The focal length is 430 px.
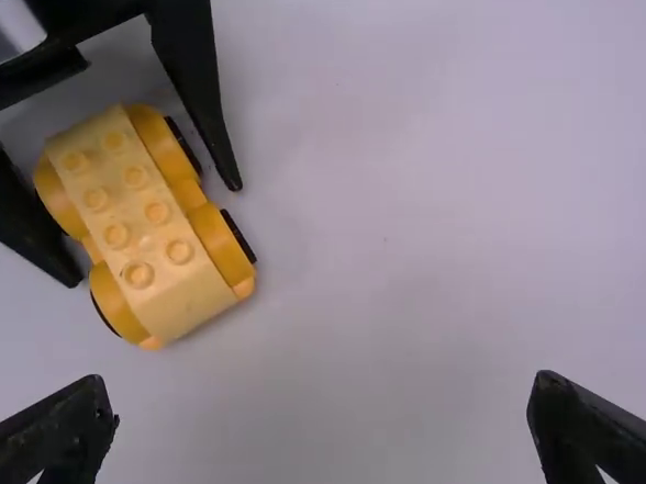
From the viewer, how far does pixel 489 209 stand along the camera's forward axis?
0.21m

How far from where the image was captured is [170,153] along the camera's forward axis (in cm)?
16.5

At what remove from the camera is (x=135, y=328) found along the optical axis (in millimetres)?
156

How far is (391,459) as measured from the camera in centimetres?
18.2

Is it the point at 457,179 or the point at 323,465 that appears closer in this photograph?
the point at 323,465

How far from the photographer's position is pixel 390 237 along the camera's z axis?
199mm

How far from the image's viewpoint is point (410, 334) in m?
0.19

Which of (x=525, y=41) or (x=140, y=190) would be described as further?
(x=525, y=41)

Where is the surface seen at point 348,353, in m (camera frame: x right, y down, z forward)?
(0.011, 0.049, 0.188)

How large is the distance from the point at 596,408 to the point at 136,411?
166 millimetres

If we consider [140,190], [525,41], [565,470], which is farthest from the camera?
[525,41]

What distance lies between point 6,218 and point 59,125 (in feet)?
0.22

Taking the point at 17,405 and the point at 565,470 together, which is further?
the point at 17,405

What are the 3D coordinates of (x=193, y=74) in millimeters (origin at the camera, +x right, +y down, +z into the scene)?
(-46, -60, 153)

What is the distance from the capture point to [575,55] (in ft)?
0.74

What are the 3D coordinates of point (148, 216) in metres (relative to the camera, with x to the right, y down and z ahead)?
(-0.061, -0.009, 0.151)

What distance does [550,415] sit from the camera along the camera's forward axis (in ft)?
0.28

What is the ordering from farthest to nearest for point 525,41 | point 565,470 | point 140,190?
point 525,41 → point 140,190 → point 565,470

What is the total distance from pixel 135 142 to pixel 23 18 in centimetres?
7.4

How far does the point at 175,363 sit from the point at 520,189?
0.585ft

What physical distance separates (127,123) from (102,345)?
0.09 metres

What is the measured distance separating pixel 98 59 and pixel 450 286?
0.20m

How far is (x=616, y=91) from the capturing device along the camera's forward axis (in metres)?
0.23
